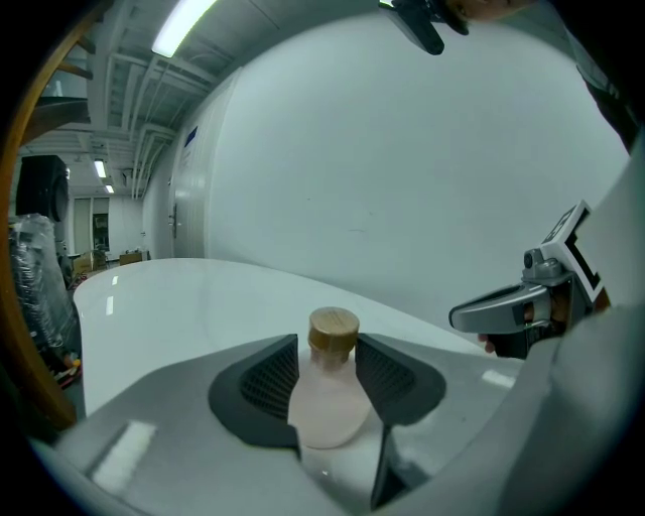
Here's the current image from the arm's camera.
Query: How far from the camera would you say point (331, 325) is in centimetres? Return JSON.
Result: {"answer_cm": 8.4}
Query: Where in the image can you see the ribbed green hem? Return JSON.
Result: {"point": null}
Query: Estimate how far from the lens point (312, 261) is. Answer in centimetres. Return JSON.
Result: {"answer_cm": 45.0}
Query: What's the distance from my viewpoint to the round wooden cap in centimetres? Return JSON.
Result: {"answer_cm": 8.0}
